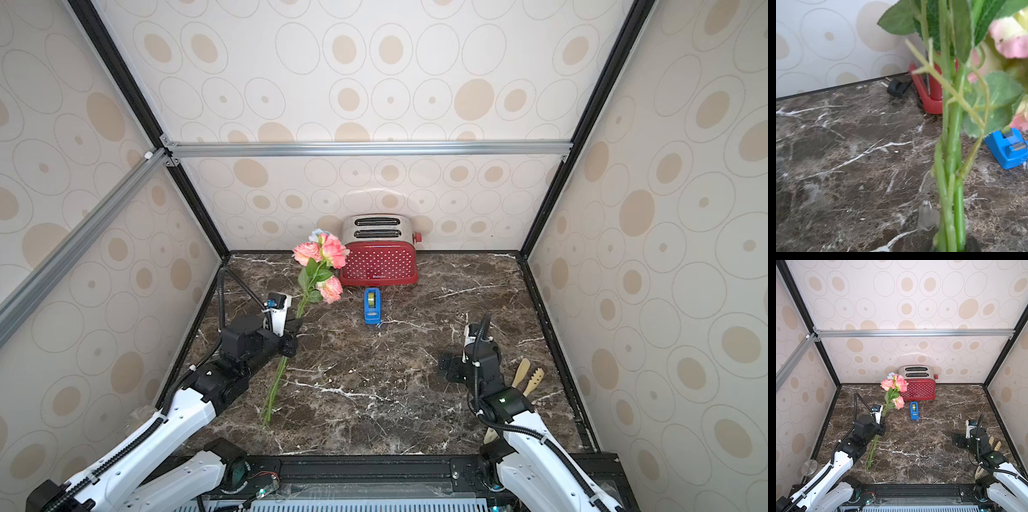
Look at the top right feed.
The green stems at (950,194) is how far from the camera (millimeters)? Somewhere near 84 millimeters.
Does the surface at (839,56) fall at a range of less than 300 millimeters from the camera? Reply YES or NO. NO.
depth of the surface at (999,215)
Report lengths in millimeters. 273 millimeters, roughly.
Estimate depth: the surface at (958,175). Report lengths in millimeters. Approximately 85 millimeters.
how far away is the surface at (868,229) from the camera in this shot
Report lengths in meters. It's roughly 0.306 meters from the lens.
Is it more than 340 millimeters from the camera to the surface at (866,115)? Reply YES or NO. YES.
